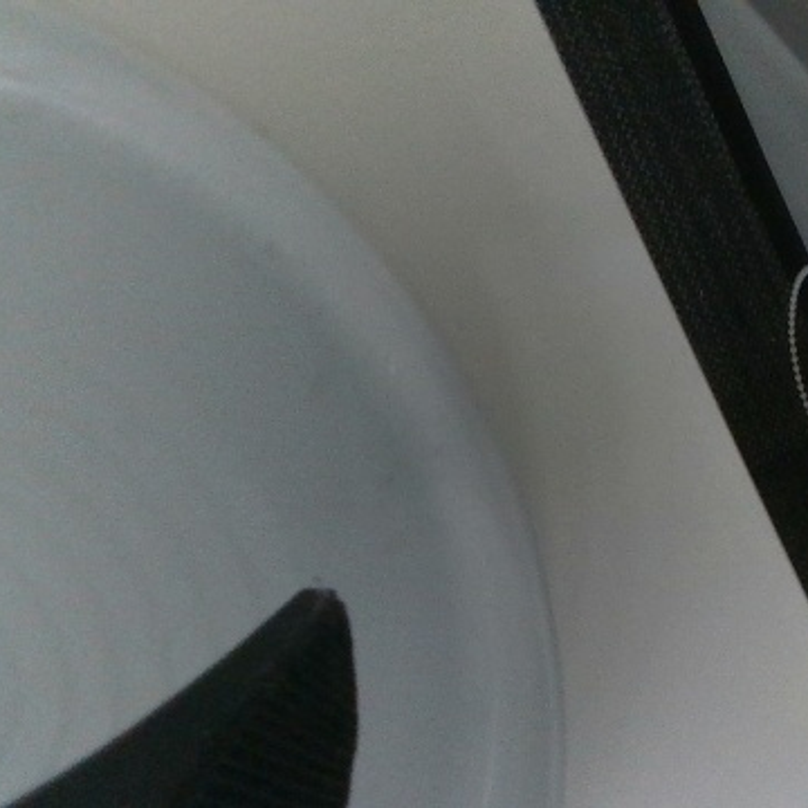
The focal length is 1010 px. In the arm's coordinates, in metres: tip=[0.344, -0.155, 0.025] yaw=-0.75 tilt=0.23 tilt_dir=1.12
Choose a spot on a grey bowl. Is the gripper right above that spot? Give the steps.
Grey bowl: at (106, 450)
Going straight down, the gripper lands at: (616, 558)
Gap right in the picture ~ -0.081 m
Gap up in the picture ~ 0.018 m
Picture right, in the arm's axes = (cos(yaw), sin(yaw)) = (cos(-0.75), sin(-0.75)) = (0.732, -0.682)
Picture up, in the arm's axes = (-sin(yaw), cos(yaw)) = (0.682, 0.732)
Move = gap right * picture right + gap up * picture up = -0.081 * (0.732, -0.682) + 0.018 * (0.682, 0.732) = (-0.047, 0.068) m
Goal = tip + move = (0.344, -0.155) + (-0.047, 0.068) = (0.297, -0.087) m
Length of the move = sqrt((-0.047)**2 + 0.068**2) = 0.083 m
Lined up (within 0.02 m)? 0.083 >= 0.02, so no
